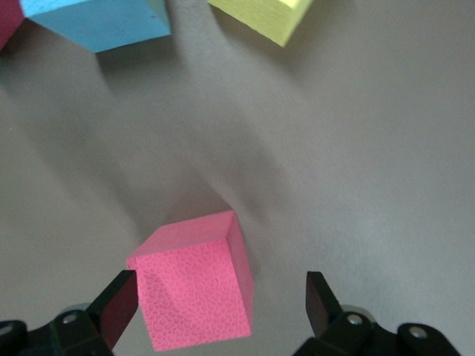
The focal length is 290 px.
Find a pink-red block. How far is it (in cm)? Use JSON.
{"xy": [191, 265], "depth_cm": 16.0}
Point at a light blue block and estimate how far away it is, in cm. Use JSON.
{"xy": [101, 25], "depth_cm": 17.0}
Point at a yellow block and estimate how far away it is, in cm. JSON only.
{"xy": [274, 18], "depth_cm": 16.1}
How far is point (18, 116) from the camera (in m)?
0.22
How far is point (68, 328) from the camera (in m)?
0.10
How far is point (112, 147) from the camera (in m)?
0.21
